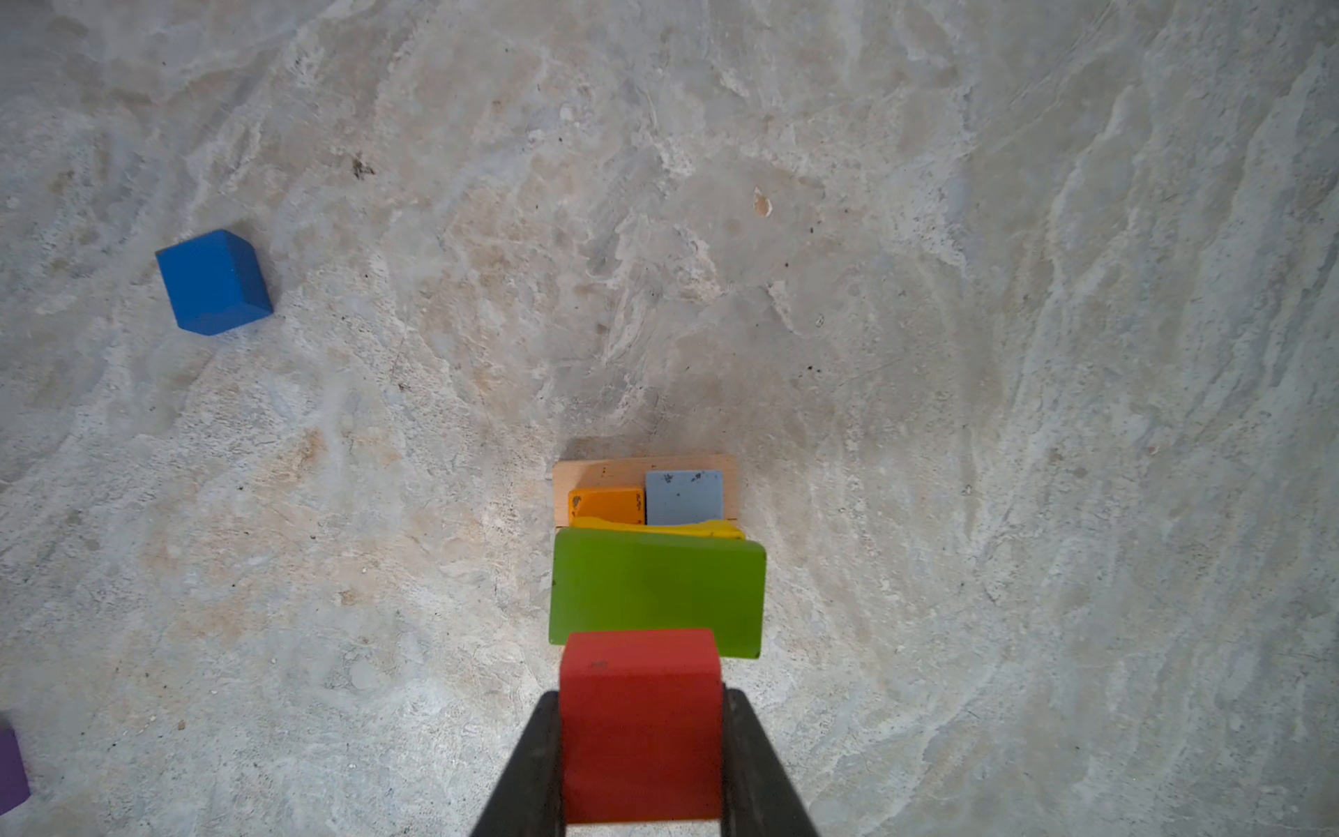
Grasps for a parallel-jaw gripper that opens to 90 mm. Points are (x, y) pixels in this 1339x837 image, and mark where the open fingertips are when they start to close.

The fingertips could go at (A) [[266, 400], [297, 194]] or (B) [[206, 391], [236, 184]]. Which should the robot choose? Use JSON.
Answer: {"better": "B", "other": "slips"}

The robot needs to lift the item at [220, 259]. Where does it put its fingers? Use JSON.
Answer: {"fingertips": [[165, 309], [284, 269]]}

